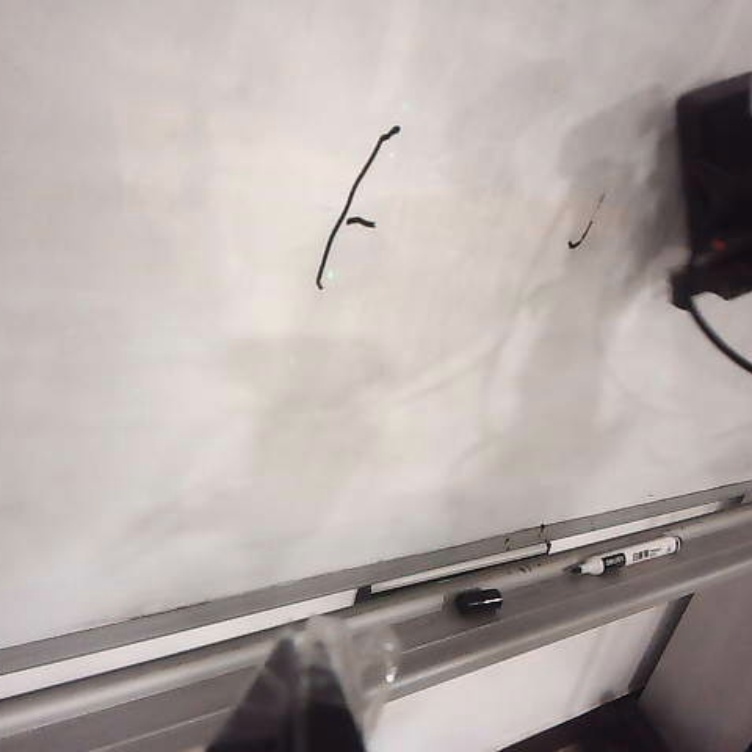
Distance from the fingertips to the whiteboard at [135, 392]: 0.262 meters.
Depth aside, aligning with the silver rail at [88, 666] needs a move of 0.147 meters left and 0.255 meters down.
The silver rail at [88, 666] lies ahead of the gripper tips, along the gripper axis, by 0.205 meters.
